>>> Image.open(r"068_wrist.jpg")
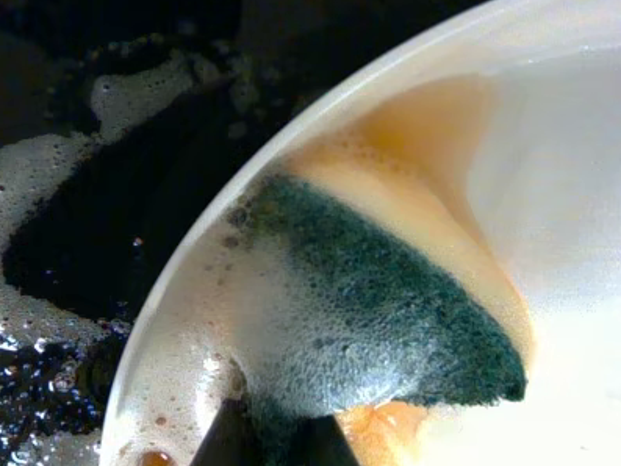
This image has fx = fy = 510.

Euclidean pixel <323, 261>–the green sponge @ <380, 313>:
0.5 inches
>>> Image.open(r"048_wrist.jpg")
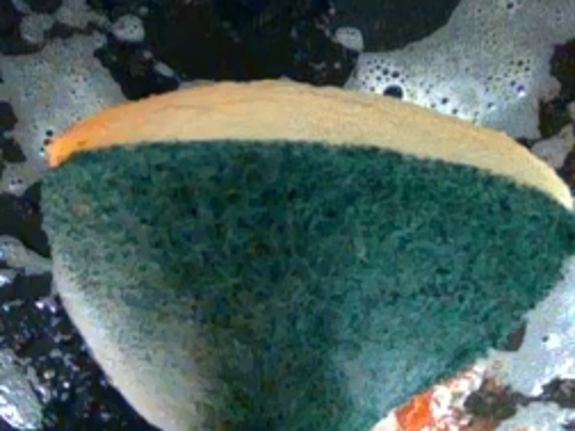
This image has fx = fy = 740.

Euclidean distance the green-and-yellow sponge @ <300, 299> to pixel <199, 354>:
0.5 inches
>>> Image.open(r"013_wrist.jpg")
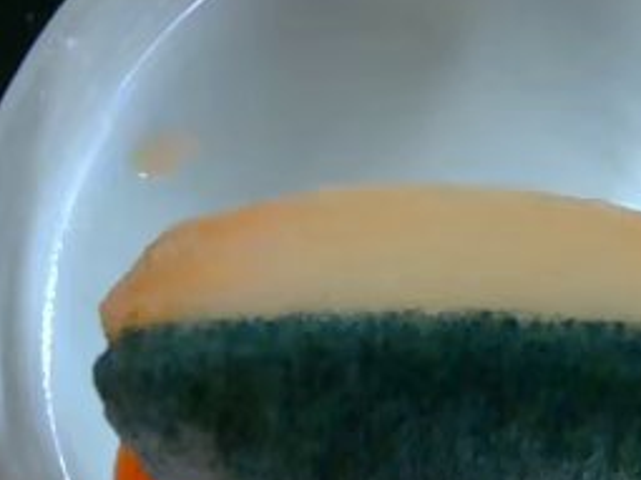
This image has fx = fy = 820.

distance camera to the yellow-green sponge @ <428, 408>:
2.4 inches
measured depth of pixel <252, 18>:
5.8 inches
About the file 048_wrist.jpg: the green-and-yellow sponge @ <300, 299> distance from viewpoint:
2.8 inches
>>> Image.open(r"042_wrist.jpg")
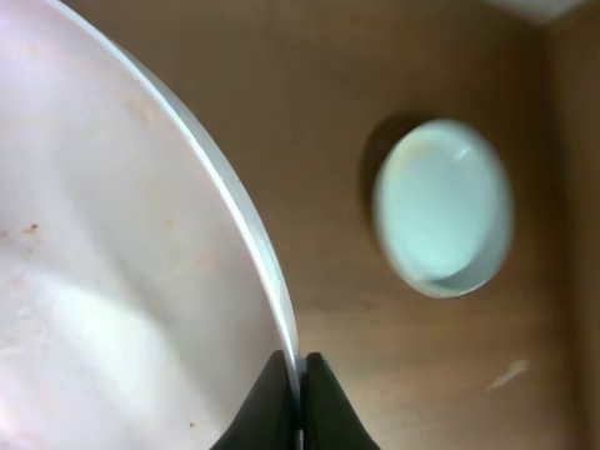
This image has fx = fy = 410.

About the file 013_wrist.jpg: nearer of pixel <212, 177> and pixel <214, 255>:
Pixel <214, 255>
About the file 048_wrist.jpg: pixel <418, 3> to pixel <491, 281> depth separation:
2.7 inches
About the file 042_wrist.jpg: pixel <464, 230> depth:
18.9 inches
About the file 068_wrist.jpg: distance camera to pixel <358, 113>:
3.3 inches
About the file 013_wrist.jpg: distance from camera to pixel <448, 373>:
2.3 inches
